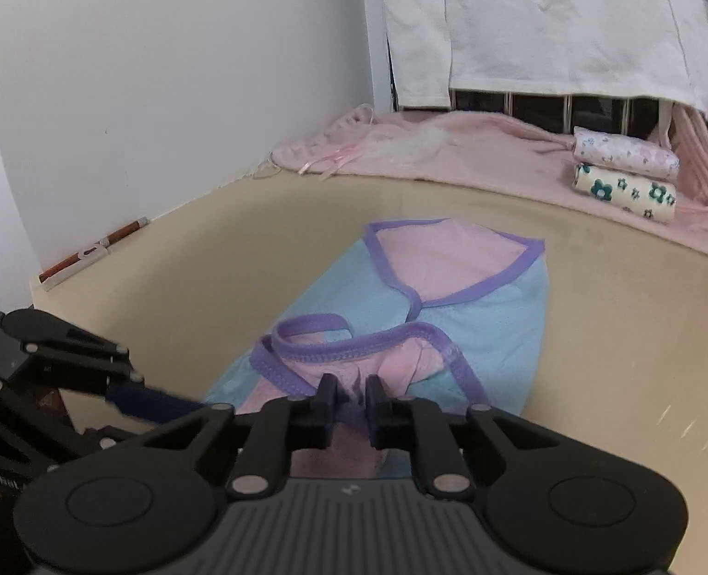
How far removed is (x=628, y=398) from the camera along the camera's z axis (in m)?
0.147

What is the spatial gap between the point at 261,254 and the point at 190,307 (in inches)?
3.69

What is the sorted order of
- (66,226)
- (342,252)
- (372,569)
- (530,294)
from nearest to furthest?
(372,569)
(530,294)
(342,252)
(66,226)

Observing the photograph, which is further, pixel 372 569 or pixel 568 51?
pixel 568 51

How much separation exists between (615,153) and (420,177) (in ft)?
0.941

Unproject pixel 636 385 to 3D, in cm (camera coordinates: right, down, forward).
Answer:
(17.4, 5.8, 15.2)

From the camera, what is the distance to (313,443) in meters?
0.088

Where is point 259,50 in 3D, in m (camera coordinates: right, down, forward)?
(-0.188, -0.480, 0.556)

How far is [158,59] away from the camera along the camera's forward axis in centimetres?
40.5

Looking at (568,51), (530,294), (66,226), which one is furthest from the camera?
(568,51)

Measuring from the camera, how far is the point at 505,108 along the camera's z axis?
64.1 cm

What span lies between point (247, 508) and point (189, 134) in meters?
0.616

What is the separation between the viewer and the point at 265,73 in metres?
0.591

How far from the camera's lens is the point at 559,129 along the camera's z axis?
597mm

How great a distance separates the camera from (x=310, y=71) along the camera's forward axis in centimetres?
68.3

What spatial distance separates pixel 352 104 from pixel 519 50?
469mm

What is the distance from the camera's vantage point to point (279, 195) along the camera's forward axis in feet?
1.622

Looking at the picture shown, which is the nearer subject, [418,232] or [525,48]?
[418,232]

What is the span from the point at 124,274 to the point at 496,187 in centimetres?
48.5

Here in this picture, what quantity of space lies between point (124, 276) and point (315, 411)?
35.7 cm

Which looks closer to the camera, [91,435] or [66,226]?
[91,435]

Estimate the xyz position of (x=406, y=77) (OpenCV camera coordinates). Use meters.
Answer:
(0.115, -0.459, 0.647)

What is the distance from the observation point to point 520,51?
50.1cm
